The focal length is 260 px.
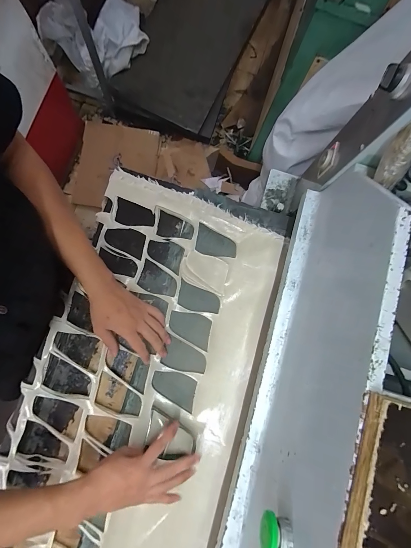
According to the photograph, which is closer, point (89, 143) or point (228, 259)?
point (228, 259)

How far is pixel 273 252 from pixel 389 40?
0.753m

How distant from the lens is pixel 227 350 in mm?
511

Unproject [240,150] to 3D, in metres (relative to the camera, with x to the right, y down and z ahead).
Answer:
(0.235, -0.828, 1.719)

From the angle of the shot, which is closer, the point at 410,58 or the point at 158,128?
the point at 410,58

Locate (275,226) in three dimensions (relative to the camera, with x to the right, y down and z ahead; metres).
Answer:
(0.154, -0.105, 0.567)

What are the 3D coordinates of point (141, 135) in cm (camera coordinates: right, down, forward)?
(-43.6, -93.9, 174.2)

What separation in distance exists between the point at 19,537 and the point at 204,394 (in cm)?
30.8

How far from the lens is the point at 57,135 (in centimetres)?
145.4

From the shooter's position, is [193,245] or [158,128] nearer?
[193,245]

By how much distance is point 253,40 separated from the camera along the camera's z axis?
2.200 m

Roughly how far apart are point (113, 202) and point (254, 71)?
203.7 centimetres

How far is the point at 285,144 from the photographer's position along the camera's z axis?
1008mm

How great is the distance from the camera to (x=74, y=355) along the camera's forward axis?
19.38 inches

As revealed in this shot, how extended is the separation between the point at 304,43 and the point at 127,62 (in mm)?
1328

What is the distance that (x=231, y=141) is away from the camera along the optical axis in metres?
1.763

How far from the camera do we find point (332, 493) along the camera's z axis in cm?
45.7

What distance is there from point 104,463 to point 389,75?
0.657 meters

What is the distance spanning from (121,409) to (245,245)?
40.2cm

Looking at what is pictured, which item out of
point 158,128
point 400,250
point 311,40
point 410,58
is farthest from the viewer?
point 158,128

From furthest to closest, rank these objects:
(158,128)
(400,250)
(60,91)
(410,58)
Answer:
(158,128), (60,91), (410,58), (400,250)

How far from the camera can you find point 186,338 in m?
0.515

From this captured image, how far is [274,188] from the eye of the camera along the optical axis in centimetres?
63.1
